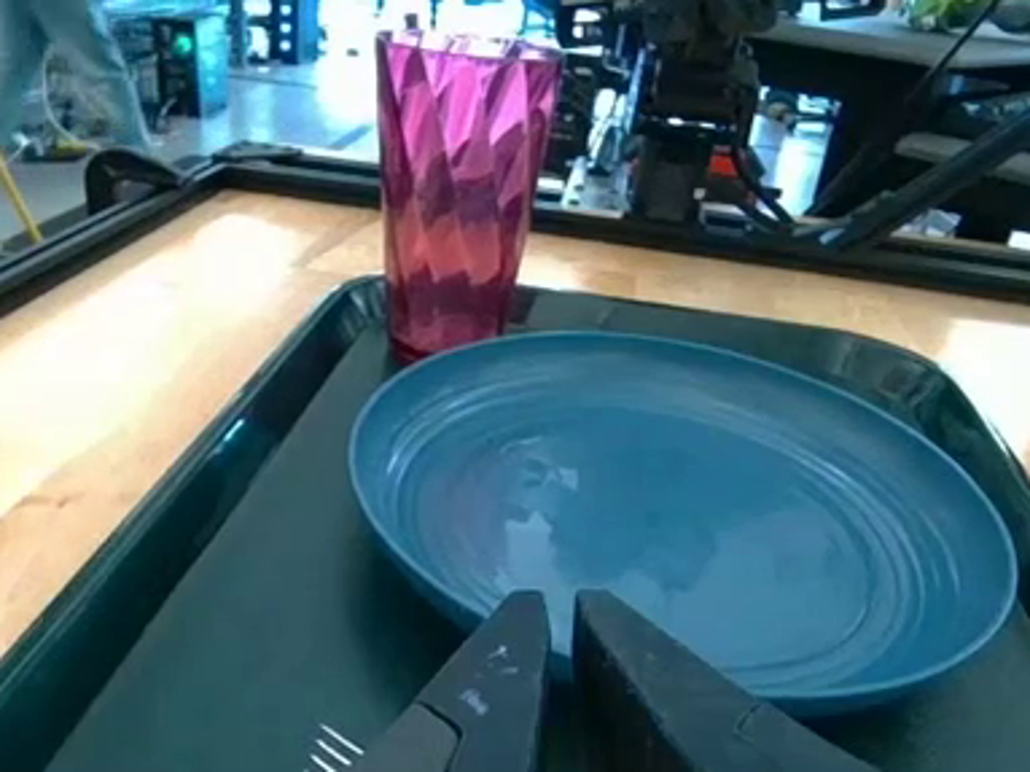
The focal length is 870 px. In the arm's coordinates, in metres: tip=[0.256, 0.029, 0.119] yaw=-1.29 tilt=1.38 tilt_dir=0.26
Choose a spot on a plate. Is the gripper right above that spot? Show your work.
Plate: at (649, 469)
Where the gripper would land: below the picture
Error right in the picture ≈ 0.079 m
Error up in the picture ≈ 0.272 m
Picture right, in the arm's axes = (cos(yaw), sin(yaw)) = (cos(-1.29), sin(-1.29)) = (0.277, -0.961)
Picture up, in the arm's axes = (-sin(yaw), cos(yaw)) = (0.961, 0.277)
Move = error right · picture right + error up · picture up = 0.079 · (0.277, -0.961) + 0.272 · (0.961, 0.277) = (0.283, -0.001) m
Goal = tip + move = (0.256, 0.029) + (0.283, -0.001) = (0.539, 0.028) m
Distance to move = √(0.283² + (-0.001)²) = 0.283 m
Lined up (within 0.02 m)? 0.283 ≥ 0.02, so no
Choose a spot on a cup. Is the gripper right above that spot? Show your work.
Cup: at (463, 87)
Where the gripper would land: below the picture
Error right in the picture ≈ -0.020 m
Error up in the picture ≈ 0.354 m
Picture right, in the arm's axes = (cos(yaw), sin(yaw)) = (cos(-1.29), sin(-1.29)) = (0.277, -0.961)
Picture up, in the arm's axes = (-sin(yaw), cos(yaw)) = (0.961, 0.277)
Move = error right · picture right + error up · picture up = -0.020 · (0.277, -0.961) + 0.354 · (0.961, 0.277) = (0.335, 0.117) m
Goal = tip + move = (0.256, 0.029) + (0.335, 0.117) = (0.591, 0.146) m
Distance to move = √(0.335² + 0.117²) = 0.355 m
Lined up (within 0.02 m)? 0.355 ≥ 0.02, so no
